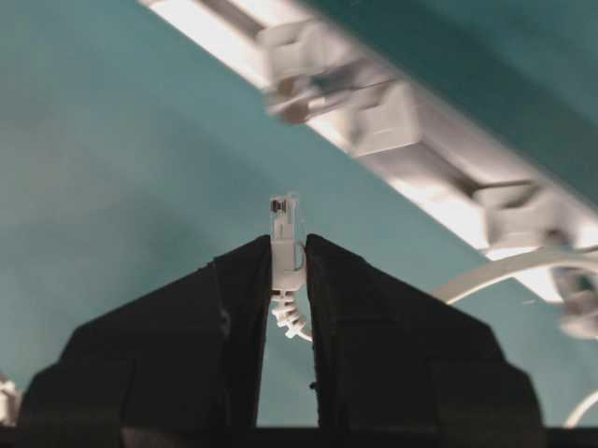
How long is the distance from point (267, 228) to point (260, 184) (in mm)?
18

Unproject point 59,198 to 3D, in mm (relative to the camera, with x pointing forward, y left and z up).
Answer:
(275, 107, 16)

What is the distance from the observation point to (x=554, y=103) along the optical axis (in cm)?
20.5

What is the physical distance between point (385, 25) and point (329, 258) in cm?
12.2

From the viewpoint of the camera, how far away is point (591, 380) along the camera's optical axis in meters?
0.225

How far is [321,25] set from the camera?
0.625ft

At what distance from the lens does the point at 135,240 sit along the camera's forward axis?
0.269 metres

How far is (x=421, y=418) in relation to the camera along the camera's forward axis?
0.069 m

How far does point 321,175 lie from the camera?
235 mm

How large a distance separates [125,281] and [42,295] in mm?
48

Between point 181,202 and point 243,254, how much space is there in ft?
0.436

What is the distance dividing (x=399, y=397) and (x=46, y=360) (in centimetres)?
27.0

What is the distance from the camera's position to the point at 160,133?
25.2 centimetres

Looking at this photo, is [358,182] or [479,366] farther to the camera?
[358,182]

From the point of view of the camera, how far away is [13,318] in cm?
30.1

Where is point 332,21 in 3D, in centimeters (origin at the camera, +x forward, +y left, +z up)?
(21.9, -1.3, 7.6)

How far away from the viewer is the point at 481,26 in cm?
20.6

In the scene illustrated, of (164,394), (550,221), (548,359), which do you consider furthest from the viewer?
(548,359)

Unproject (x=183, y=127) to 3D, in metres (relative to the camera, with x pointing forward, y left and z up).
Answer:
(0.249, 0.046, 0.043)

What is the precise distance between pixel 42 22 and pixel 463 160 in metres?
0.184

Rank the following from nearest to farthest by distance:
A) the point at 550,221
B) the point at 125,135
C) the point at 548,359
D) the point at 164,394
1. the point at 164,394
2. the point at 550,221
3. the point at 548,359
4. the point at 125,135

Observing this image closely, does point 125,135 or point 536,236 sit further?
point 125,135

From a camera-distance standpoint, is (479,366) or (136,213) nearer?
(479,366)
